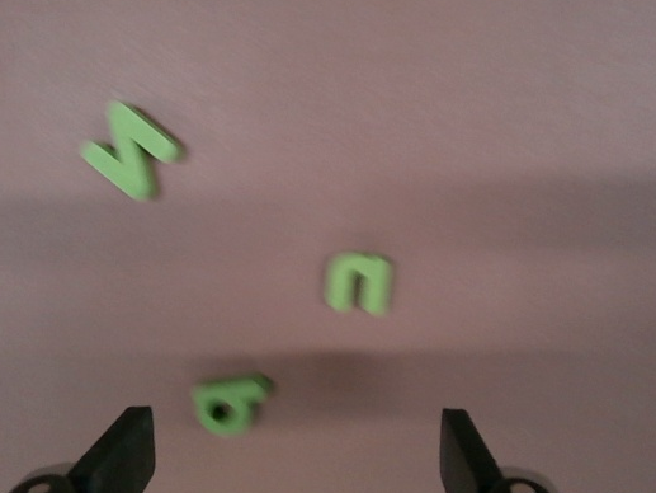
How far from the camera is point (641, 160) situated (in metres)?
0.190

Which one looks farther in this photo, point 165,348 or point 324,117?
point 165,348

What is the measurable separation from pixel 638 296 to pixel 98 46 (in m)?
0.245

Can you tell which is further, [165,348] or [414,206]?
[165,348]

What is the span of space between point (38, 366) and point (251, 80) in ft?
0.553

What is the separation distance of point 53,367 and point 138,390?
1.69 inches

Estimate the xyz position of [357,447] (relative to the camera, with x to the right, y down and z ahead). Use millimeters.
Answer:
(13, 92, 225)

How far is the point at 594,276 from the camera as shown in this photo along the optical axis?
20.0 centimetres

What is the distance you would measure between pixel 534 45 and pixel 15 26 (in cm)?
21.1

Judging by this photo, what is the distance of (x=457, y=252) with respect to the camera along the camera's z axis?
0.668ft

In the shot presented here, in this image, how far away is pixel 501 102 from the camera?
0.191m

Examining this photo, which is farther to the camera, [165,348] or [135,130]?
[165,348]

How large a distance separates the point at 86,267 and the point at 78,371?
5.2 cm

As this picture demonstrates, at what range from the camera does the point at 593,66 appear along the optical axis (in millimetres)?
185

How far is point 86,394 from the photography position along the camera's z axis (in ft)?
0.767

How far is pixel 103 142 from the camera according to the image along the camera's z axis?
0.210 metres

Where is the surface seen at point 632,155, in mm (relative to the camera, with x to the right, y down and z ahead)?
(118, -35, 190)

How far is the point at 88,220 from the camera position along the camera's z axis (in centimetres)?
21.7

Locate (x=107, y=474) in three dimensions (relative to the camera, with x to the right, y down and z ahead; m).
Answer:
(-0.054, 0.056, 0.120)

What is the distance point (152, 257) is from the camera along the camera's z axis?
217 millimetres

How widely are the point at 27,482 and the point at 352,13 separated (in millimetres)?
181
